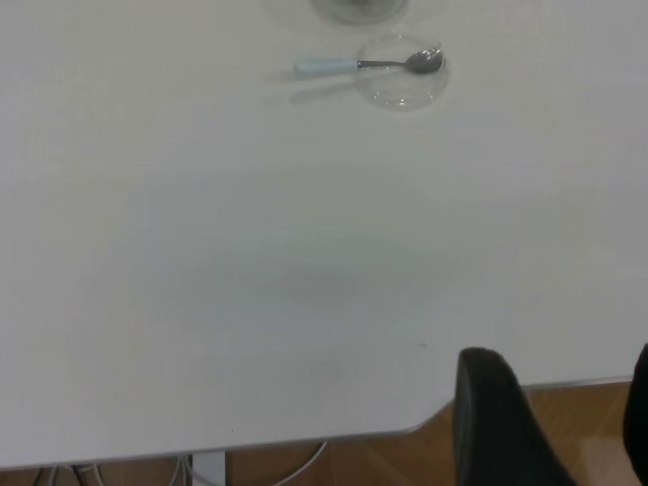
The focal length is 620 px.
Relative to the spot at x=495, y=406, the spot at x=241, y=117 is further back by 0.463 m.
Seen from the camera, the spoon at x=344, y=67 lies at a depth of 0.587 m.
As far as I can tell, the spot at x=397, y=463 is 1.170 m from the camera.
The distance from the camera to the spot at x=405, y=63 exceeds that to the spot at x=87, y=414 by 0.135 m.
The actual distance between the spot at x=393, y=252 and the spoon at x=344, y=67 is close to 0.196 m.
The spot at x=241, y=117 and the spot at x=436, y=344 sit about 0.267 m from each other.
